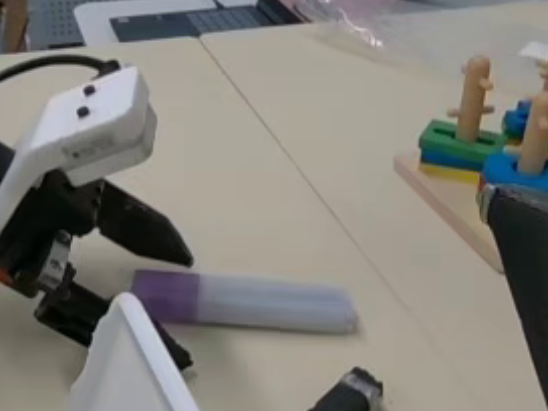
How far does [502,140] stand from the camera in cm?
60.1

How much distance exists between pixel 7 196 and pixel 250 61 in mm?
457

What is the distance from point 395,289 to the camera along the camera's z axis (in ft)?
1.596

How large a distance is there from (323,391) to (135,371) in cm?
16.0

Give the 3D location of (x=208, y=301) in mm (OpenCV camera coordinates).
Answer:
(-36, 52, 436)

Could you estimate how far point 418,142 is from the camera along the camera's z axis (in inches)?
25.72

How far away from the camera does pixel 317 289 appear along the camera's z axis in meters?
0.458

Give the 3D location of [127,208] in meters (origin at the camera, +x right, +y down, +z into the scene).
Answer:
(-0.080, 0.002, 0.434)

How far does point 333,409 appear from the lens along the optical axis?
38.0 centimetres

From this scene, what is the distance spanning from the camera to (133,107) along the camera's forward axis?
34.3cm

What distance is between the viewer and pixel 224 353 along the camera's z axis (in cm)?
41.9

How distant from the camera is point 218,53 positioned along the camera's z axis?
0.777 m

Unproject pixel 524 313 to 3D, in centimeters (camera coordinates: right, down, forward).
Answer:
(3.0, 1.3, 10.2)

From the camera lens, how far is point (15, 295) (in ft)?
1.407

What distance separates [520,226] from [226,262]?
1.279 feet

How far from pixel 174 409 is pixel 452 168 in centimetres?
40.3
